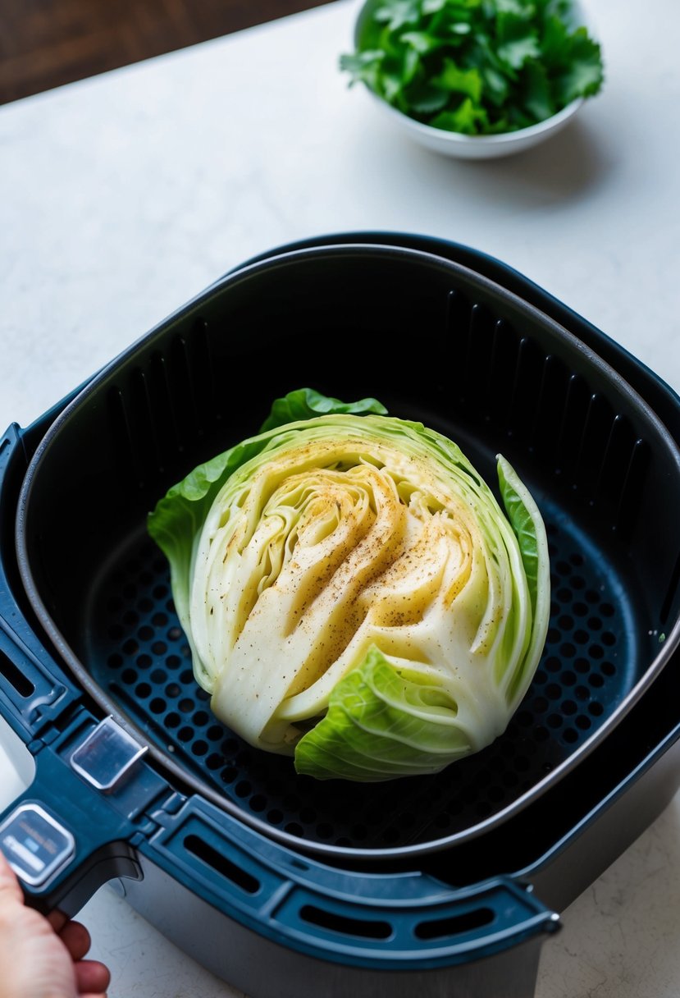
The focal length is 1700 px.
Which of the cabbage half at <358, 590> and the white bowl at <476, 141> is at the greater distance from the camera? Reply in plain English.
In this photo, of the cabbage half at <358, 590> and the white bowl at <476, 141>, the more distant one is the white bowl.
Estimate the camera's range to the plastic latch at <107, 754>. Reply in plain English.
The photo places the plastic latch at <107, 754> at a depth of 0.588 m.
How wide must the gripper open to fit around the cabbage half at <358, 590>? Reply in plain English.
Side to side, the width of the cabbage half at <358, 590> is about 0.155 m.
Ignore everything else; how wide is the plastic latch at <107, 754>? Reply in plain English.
The plastic latch at <107, 754> is roughly 0.021 m across.
